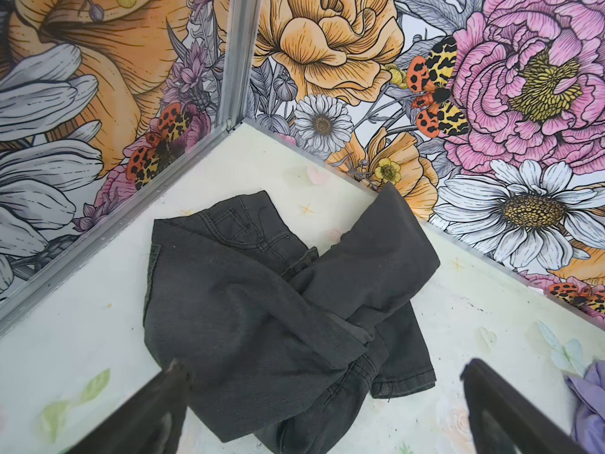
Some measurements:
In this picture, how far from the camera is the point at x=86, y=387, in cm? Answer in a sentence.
Along the camera's viewing axis, the point at x=86, y=387 is 30.5 cm out.
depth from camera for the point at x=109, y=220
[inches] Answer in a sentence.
In camera coordinates, the point at x=109, y=220 has a depth of 17.6 in.
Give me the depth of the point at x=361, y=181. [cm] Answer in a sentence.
Relative to the camera, the point at x=361, y=181 sits at a depth of 63.9 cm.
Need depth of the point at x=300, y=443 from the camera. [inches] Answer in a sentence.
Along the camera's viewing axis, the point at x=300, y=443 is 10.7 in out.
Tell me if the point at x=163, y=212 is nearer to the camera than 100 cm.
yes
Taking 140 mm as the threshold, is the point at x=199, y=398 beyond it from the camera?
yes
